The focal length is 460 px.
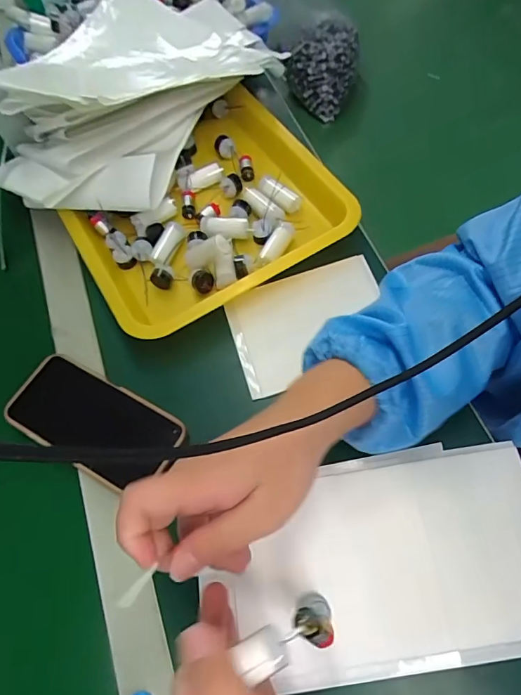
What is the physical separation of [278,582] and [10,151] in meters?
0.592

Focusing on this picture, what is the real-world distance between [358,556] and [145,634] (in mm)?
171

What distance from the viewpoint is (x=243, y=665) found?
20.5 centimetres

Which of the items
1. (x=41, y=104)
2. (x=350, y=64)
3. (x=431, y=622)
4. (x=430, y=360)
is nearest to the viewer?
(x=430, y=360)

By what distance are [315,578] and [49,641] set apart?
1.005ft

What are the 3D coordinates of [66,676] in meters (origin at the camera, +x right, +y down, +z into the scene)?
(-0.195, 0.332, 0.450)

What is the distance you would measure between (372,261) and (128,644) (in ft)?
1.334

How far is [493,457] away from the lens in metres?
0.356

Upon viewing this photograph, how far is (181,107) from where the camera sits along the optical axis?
53.5cm

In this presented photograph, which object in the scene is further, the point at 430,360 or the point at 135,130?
the point at 135,130

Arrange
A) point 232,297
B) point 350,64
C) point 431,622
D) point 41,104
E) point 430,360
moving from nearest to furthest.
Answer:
point 430,360
point 431,622
point 232,297
point 41,104
point 350,64

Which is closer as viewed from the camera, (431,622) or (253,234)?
(431,622)

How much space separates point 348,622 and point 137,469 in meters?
0.207

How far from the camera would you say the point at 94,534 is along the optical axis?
0.378 metres

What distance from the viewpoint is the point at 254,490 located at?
0.268m

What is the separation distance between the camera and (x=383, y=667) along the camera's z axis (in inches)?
11.47

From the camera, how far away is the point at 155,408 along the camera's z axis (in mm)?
414

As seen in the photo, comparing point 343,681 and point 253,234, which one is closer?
point 343,681

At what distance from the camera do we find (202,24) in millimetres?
609

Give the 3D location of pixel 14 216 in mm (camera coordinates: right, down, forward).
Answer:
(-274, -143, 560)

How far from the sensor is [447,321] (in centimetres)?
33.9

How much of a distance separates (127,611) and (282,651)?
0.180 meters

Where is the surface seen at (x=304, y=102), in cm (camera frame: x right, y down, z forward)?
(17.2, -89.9, 181.9)
